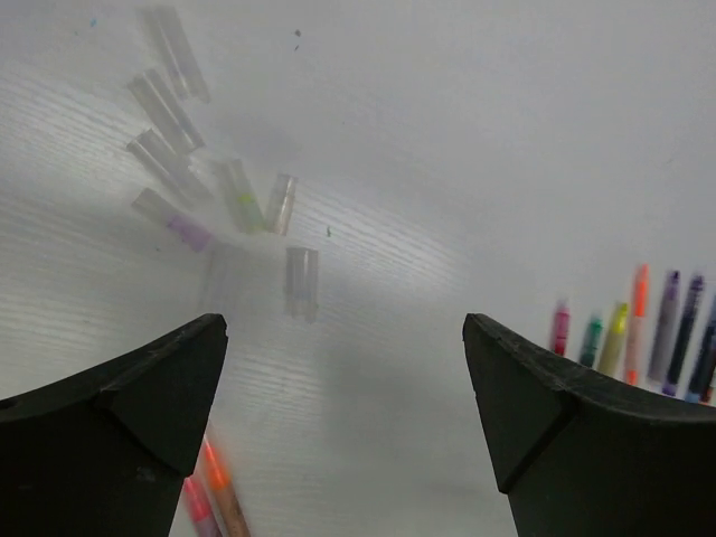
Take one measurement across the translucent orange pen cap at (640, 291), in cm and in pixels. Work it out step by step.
Physical size ≈ 4.4 cm
Endpoints: (639, 315), (643, 264)
Size in pixels = √((643 - 639)² + (315 - 264)²) = 51 px
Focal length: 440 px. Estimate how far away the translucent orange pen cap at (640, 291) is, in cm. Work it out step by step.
Distance from the camera = focal length × physical size / size in pixels = 440 × 4.4 / 51 = 38.0 cm
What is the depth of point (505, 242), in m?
0.30
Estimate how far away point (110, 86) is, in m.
0.20
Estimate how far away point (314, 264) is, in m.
0.25
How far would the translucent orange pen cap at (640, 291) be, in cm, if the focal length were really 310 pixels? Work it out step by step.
Distance from the camera = focal length × physical size / size in pixels = 310 × 4.4 / 51 = 26.7 cm
